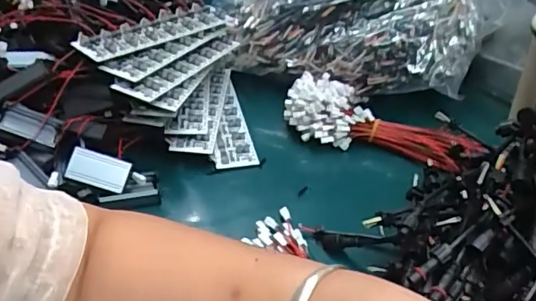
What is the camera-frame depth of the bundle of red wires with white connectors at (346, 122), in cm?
51.1
